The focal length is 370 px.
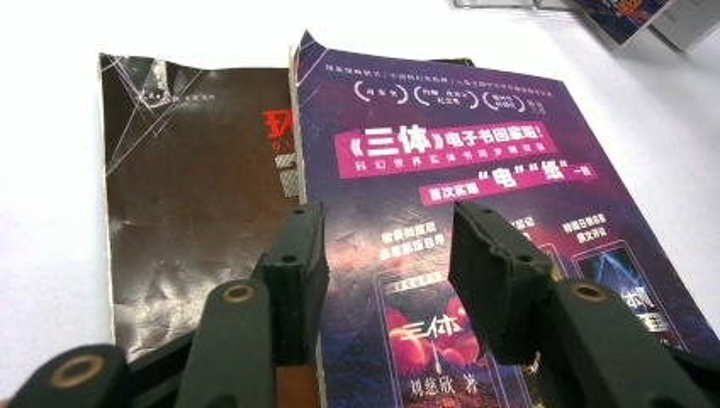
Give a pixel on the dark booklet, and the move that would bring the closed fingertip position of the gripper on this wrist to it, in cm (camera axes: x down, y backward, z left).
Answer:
(185,186), offset (-1.4, -3.3, 7.9)

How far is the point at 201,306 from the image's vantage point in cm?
12.7

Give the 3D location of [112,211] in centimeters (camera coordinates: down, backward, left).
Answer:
(0.3, -13.4, 9.0)

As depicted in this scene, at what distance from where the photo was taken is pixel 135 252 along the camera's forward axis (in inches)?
5.09

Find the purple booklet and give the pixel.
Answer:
(474, 160)

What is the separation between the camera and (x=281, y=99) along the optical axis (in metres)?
0.18

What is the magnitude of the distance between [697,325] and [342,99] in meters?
0.19

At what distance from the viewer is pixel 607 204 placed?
7.58 inches

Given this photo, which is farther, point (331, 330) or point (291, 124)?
point (291, 124)

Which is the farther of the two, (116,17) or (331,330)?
(116,17)

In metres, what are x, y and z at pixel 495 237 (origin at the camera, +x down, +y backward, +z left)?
(0.007, -0.081, -0.030)

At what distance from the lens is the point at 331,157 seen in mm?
162

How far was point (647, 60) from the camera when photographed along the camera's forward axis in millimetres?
305

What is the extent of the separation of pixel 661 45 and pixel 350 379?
0.39 metres

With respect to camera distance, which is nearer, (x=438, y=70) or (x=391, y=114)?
(x=391, y=114)

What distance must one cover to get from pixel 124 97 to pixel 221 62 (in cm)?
5.5

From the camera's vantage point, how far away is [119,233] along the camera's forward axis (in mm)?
131

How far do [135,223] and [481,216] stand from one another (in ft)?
0.40

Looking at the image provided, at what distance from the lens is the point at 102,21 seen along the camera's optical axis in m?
0.19
